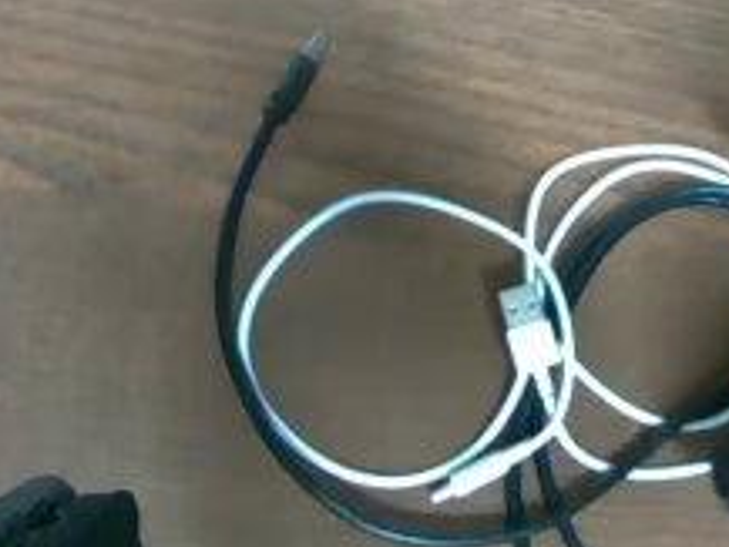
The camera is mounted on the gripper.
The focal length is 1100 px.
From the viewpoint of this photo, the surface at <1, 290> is 34 centimetres away.
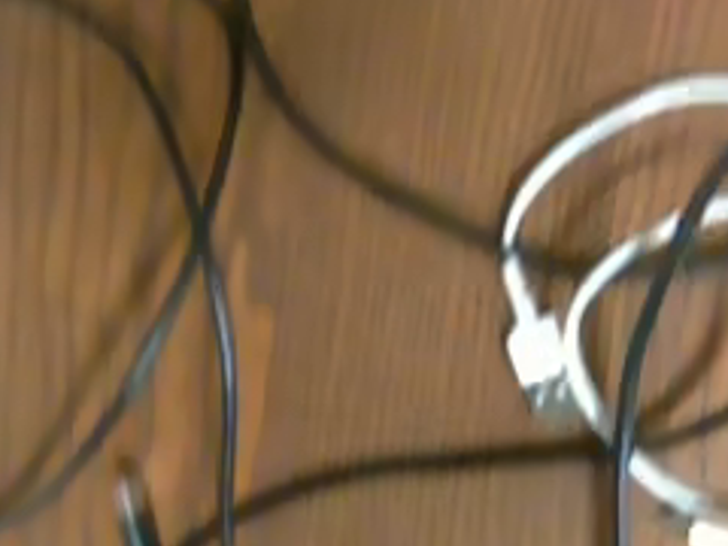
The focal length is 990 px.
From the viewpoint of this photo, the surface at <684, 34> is 27 centimetres away.
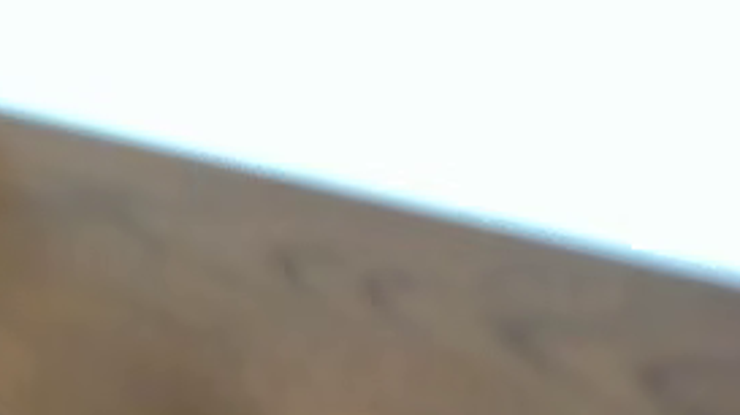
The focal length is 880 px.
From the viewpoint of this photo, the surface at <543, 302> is 67 centimetres away.
